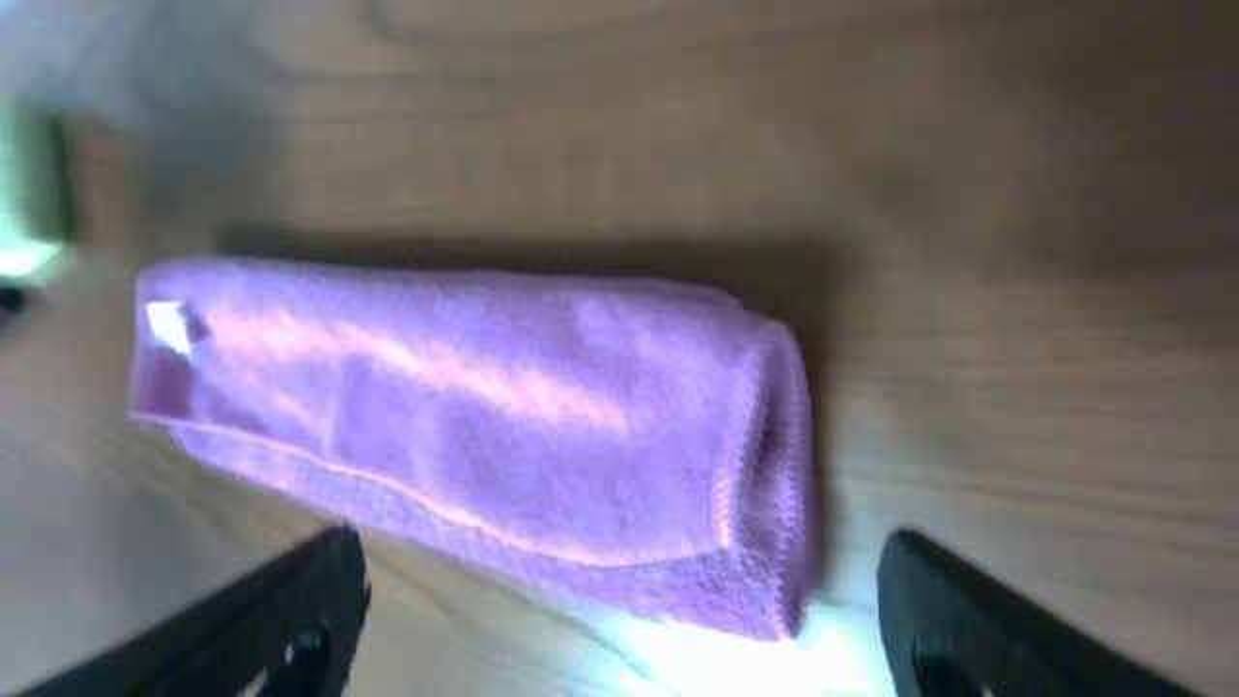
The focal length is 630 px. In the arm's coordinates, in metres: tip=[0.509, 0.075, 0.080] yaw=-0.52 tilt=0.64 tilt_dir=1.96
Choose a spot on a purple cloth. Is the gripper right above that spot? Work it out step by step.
Purple cloth: at (548, 423)
Spot straight below the gripper: (735, 492)
Offset right in the picture ≈ -0.060 m
Offset up in the picture ≈ 0.007 m
Picture right, in the arm's axes = (cos(yaw), sin(yaw)) = (cos(-0.52), sin(-0.52)) = (0.868, -0.497)
Picture up, in the arm's axes = (-sin(yaw), cos(yaw)) = (0.497, 0.868)
Move = offset right × picture right + offset up × picture up = -0.060 × (0.868, -0.497) + 0.007 × (0.497, 0.868) = (-0.049, 0.036) m
New position = tip + move = (0.509, 0.075) + (-0.049, 0.036) = (0.460, 0.111) m
Length of the move = √((-0.049)² + 0.036²) = 0.061 m
Lined up (within 0.02 m)? 0.061 ≥ 0.02, so no
